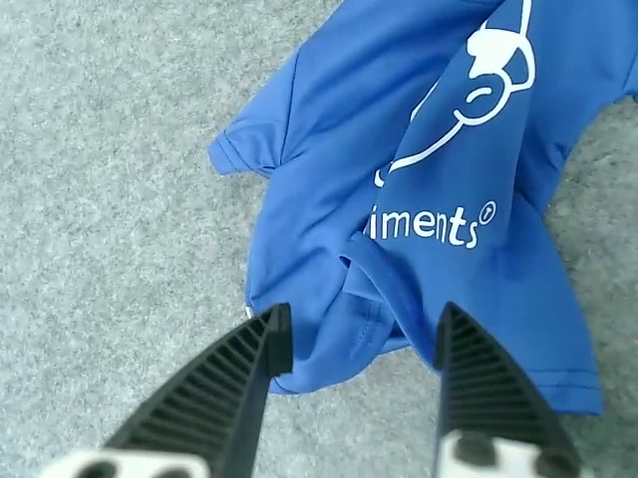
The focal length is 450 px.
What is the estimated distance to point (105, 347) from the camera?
12.36 inches

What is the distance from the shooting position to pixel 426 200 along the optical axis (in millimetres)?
223

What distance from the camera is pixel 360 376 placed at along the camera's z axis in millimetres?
270

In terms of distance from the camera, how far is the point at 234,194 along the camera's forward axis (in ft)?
0.97

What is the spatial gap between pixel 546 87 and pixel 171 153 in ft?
0.75

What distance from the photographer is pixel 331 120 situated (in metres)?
0.25

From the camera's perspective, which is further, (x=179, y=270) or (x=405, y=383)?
(x=179, y=270)

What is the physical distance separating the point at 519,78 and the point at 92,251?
0.29 m

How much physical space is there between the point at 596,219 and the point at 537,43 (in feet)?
0.32

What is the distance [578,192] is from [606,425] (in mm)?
125

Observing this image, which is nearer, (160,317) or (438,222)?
(438,222)

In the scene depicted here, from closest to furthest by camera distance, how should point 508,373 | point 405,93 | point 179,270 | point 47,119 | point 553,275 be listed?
point 508,373, point 553,275, point 405,93, point 179,270, point 47,119

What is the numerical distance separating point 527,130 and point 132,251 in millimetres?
257

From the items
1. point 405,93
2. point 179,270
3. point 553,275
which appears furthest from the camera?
point 179,270

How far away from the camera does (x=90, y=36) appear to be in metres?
0.33

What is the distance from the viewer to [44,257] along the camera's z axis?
0.33 metres

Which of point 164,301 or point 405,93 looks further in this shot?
point 164,301

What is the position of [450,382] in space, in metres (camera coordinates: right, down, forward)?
(0.028, 0.031, 0.097)

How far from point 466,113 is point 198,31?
192mm

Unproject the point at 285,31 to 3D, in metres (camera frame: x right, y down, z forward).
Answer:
(-0.020, -0.135, 0.292)

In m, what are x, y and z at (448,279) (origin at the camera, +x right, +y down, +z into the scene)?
(0.063, 0.019, 0.217)

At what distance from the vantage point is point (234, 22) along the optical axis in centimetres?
30.1

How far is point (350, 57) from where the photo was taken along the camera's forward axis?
0.24m
